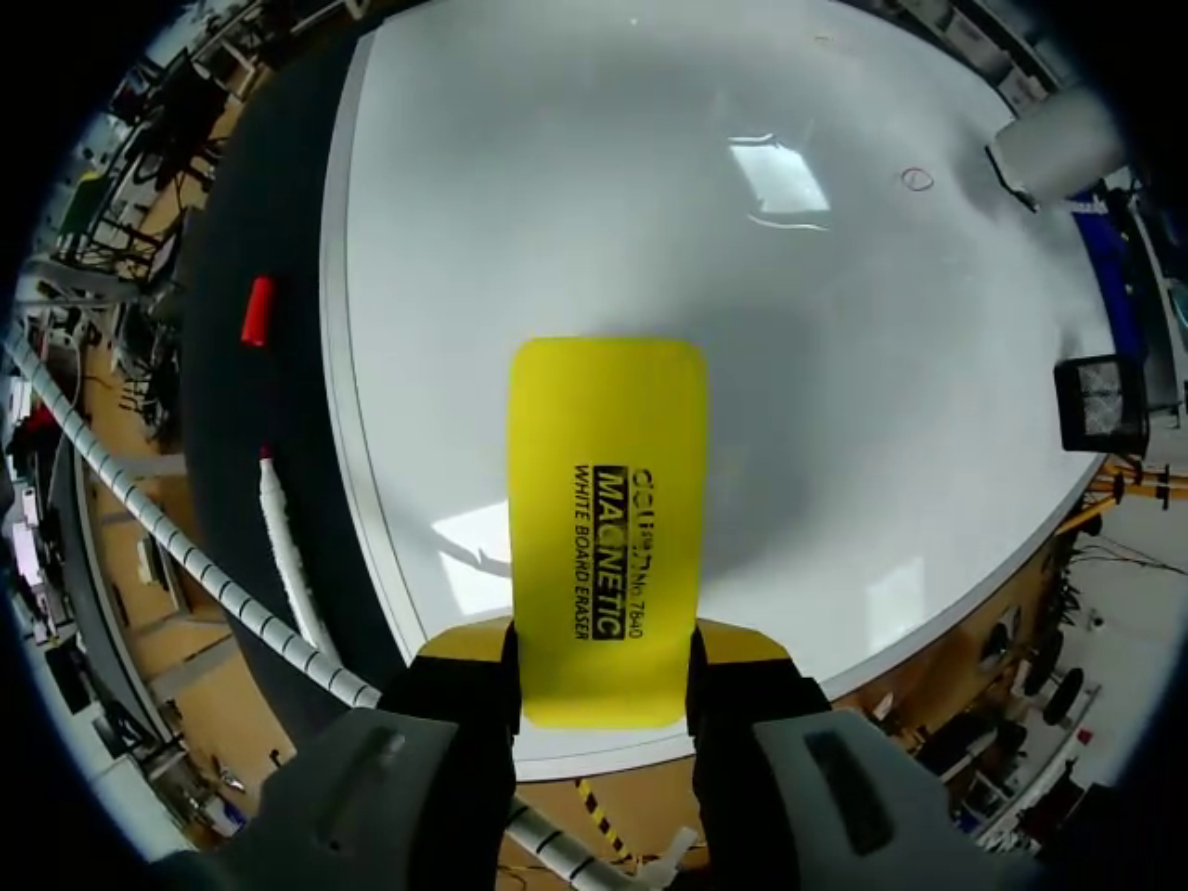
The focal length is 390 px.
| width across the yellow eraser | 4.3 centimeters |
